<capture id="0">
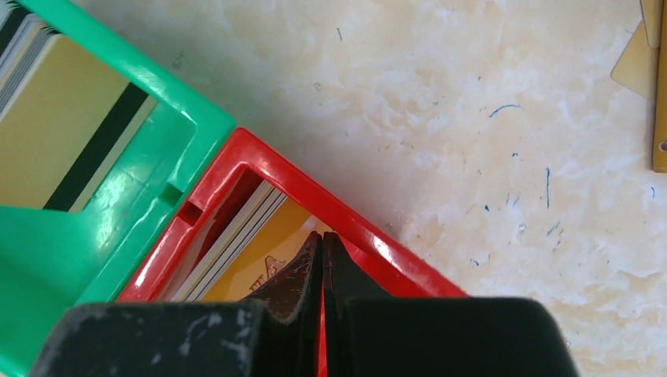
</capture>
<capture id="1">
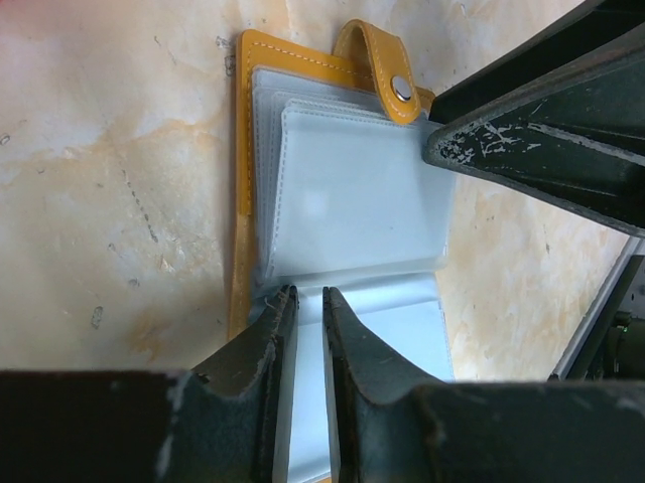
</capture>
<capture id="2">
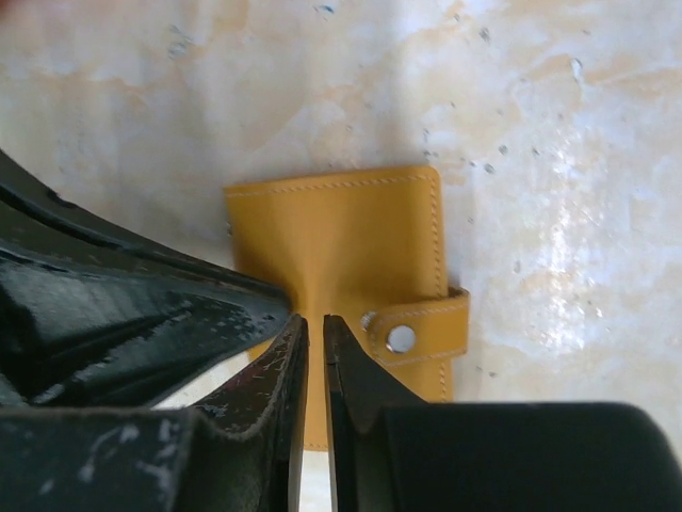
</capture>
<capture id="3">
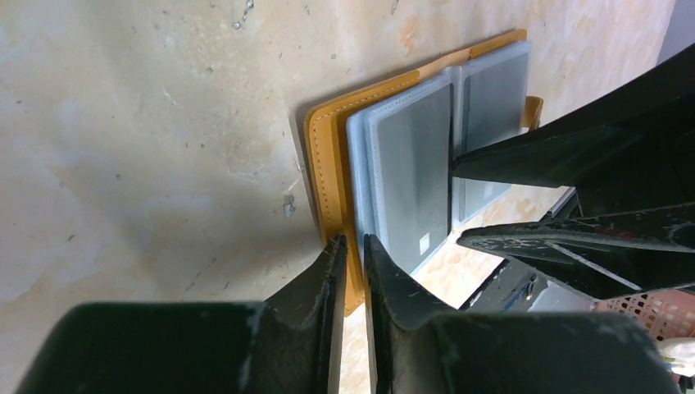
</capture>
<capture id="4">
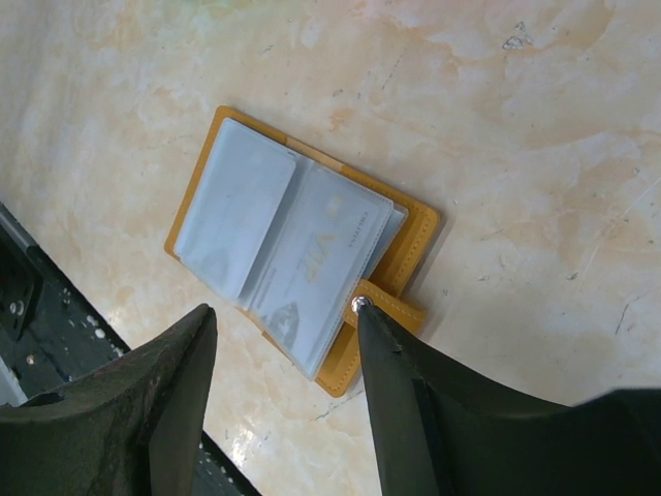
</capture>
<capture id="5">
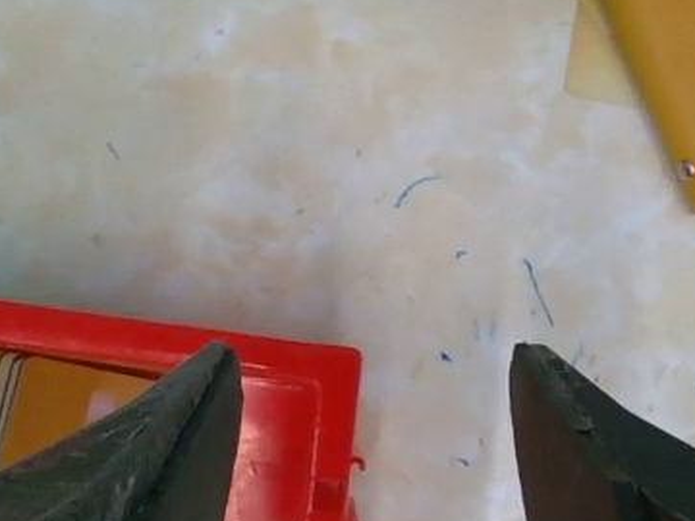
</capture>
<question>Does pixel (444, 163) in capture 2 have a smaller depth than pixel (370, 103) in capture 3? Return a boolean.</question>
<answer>False</answer>
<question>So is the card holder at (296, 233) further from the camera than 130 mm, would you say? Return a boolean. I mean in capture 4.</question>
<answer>True</answer>
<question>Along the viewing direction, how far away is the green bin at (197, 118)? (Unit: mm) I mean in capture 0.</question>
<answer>122 mm</answer>
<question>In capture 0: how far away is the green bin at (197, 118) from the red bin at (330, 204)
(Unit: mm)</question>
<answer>58 mm</answer>
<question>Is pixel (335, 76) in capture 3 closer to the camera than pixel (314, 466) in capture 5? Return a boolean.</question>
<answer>True</answer>
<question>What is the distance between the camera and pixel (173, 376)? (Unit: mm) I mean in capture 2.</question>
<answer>147 mm</answer>
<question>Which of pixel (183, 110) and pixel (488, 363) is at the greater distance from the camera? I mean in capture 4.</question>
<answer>Pixel (183, 110)</answer>
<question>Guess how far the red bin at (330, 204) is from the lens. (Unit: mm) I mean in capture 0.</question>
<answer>126 mm</answer>
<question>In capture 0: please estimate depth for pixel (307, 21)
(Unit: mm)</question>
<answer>188 mm</answer>
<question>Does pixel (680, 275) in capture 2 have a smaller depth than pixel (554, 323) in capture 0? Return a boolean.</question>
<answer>False</answer>
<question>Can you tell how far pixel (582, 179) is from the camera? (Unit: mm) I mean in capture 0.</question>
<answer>203 mm</answer>
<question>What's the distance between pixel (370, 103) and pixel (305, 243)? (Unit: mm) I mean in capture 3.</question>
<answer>61 mm</answer>
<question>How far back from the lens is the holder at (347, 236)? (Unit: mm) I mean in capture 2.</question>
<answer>155 mm</answer>
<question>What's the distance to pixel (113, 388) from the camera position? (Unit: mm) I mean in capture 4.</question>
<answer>78 mm</answer>
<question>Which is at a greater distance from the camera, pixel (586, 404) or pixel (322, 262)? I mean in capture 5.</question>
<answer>Pixel (322, 262)</answer>
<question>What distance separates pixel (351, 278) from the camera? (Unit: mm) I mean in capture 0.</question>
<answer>92 mm</answer>
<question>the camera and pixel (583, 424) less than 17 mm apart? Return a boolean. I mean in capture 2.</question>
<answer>False</answer>
